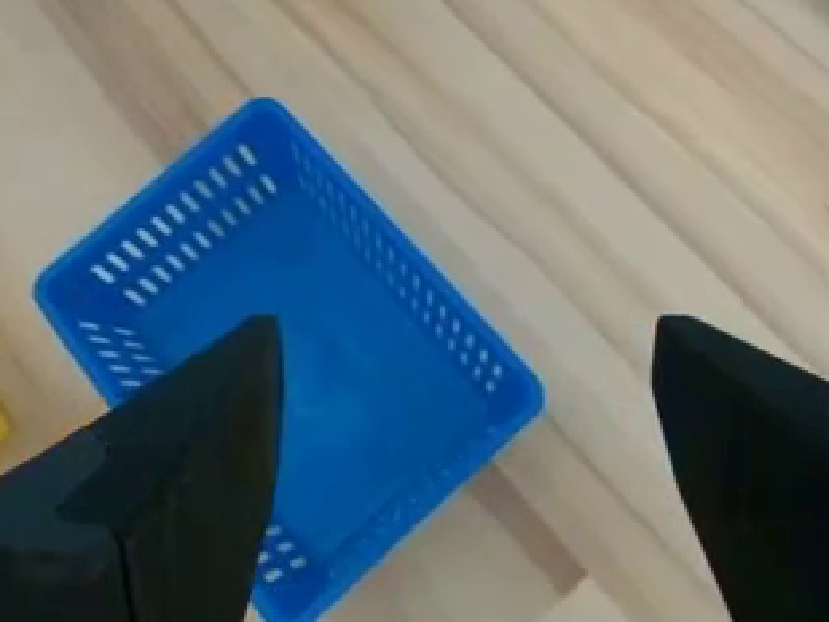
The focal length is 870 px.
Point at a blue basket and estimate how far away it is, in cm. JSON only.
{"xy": [253, 234], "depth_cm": 36.9}
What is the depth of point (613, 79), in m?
0.379
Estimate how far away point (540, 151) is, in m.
0.372
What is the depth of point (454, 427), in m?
0.337
